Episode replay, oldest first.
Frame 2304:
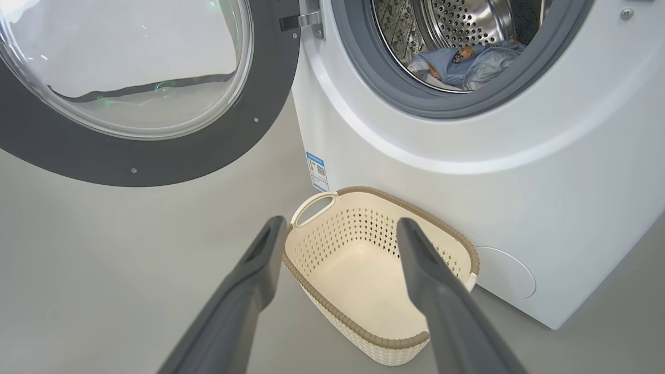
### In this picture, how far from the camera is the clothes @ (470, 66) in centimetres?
about 45.2cm

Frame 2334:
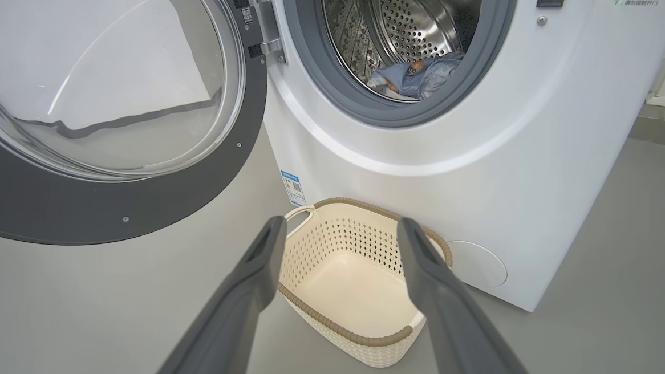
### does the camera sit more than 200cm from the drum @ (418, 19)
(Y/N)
N

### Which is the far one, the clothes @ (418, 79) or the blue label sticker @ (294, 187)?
the blue label sticker

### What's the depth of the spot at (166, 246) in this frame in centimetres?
about 70.5cm

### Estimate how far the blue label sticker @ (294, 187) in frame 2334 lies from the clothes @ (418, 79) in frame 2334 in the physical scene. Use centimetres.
about 37.6cm

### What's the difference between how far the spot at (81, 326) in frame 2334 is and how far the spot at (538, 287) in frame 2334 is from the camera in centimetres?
about 14.9cm

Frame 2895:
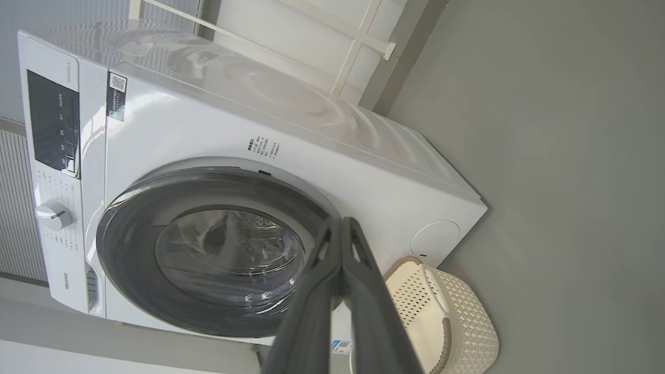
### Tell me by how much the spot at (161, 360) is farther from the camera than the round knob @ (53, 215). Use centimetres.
about 107.2cm

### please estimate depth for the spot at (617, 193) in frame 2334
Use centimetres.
about 62.1cm

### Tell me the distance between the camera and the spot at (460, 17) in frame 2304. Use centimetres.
about 57.3cm

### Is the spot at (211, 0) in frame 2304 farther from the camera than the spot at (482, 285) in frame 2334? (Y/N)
N

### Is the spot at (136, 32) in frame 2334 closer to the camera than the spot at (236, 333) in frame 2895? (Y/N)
Y

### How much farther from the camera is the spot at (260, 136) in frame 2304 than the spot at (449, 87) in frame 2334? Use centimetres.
17.4cm

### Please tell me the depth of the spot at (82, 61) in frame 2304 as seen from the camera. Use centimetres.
about 32.2cm

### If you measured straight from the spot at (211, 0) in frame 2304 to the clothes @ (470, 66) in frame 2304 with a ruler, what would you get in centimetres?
about 40.0cm

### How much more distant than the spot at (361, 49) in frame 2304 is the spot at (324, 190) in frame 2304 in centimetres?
about 28.9cm

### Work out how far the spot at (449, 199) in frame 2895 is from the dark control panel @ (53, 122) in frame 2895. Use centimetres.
about 63.3cm

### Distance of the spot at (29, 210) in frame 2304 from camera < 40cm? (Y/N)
N

